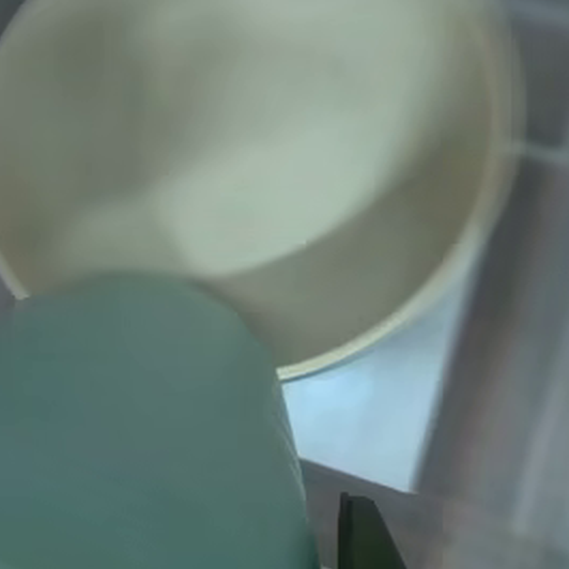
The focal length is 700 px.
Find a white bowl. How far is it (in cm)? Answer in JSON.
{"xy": [247, 122], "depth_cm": 31.1}
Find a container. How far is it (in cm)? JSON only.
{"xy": [493, 424], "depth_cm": 30.2}
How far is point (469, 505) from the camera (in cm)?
29.5
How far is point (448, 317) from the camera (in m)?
0.31
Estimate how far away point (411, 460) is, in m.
0.30
